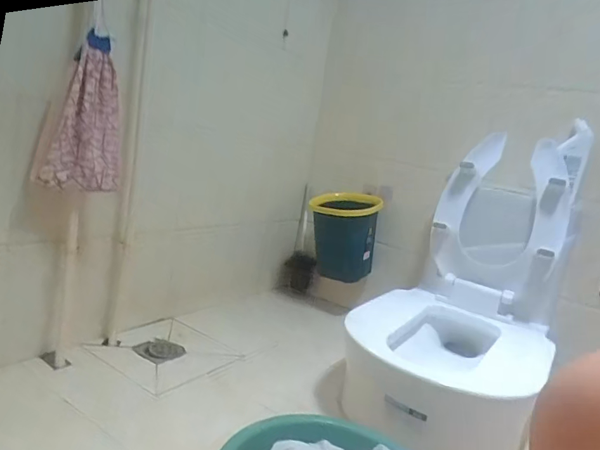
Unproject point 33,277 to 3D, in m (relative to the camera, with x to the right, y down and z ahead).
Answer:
(-0.620, 0.123, 1.059)

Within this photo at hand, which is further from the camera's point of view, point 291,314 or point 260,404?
point 291,314

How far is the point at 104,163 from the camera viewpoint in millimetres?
1023

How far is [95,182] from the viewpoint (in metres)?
1.015

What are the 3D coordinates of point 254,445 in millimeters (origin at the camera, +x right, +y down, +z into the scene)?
(-80, 383, 790)

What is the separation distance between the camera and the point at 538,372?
4.254ft

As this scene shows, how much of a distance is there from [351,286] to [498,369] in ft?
2.167

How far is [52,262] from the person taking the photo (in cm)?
106.9

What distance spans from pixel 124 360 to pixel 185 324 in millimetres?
246

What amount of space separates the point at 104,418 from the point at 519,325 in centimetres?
117.9

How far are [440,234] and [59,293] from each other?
1.118 meters

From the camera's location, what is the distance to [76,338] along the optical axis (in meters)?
1.245

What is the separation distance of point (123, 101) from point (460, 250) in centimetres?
117.3

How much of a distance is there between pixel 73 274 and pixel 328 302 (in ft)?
3.377

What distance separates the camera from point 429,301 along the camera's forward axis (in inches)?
56.53

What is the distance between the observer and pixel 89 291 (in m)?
1.232

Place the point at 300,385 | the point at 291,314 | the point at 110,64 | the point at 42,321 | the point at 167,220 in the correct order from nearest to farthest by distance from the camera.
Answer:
1. the point at 110,64
2. the point at 42,321
3. the point at 300,385
4. the point at 167,220
5. the point at 291,314

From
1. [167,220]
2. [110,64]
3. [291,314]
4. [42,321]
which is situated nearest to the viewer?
[110,64]

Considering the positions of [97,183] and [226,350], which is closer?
[97,183]

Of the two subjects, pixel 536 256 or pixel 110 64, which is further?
pixel 536 256

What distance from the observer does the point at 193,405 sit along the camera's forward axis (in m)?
1.071

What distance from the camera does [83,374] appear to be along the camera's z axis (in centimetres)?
108.5

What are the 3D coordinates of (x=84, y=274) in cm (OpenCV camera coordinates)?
(-56.9, 13.1, 119.7)
